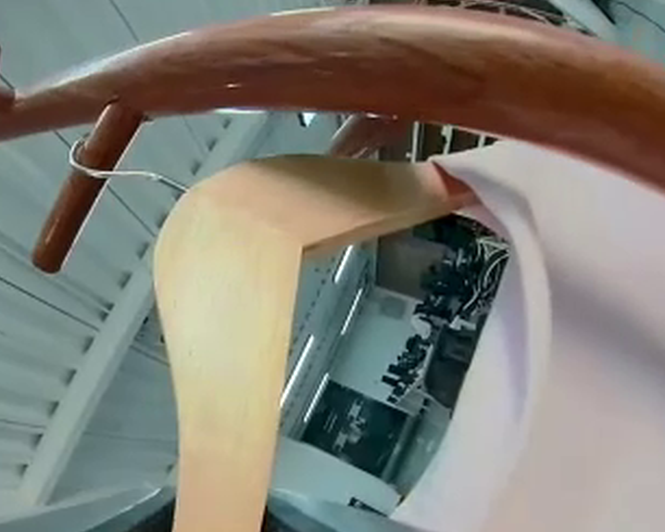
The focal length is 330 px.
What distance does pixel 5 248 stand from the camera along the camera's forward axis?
1.025 metres

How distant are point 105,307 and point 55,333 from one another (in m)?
0.368

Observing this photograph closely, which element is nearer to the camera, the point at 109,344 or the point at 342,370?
the point at 109,344

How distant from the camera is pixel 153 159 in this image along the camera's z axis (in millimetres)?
1817

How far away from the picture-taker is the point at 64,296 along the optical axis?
137.9 centimetres

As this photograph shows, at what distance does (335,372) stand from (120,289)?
4878 millimetres

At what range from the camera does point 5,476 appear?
105.1 cm

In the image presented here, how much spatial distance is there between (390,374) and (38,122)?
6.344 m

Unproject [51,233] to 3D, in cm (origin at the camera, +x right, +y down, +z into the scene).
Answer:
(-13.8, -2.3, 12.7)

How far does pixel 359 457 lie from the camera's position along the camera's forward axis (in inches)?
225.69

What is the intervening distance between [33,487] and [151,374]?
3.987 feet

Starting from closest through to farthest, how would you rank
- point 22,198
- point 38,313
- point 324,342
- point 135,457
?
point 22,198 → point 38,313 → point 135,457 → point 324,342

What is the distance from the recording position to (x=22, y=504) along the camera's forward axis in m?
1.037

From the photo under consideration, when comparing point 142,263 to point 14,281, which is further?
point 142,263

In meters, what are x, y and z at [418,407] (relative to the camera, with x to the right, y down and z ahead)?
(1.782, 2.655, 6.312)

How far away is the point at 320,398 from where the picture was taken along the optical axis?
20.161 ft

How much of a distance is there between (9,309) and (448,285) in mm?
6151

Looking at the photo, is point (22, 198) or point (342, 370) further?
point (342, 370)

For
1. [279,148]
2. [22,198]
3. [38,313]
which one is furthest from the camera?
[279,148]

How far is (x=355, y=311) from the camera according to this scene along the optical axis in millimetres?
6625

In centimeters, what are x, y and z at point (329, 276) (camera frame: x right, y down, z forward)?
(-4.6, 17.0, 536.5)

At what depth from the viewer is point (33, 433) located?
4.109 feet

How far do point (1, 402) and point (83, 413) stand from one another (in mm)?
503
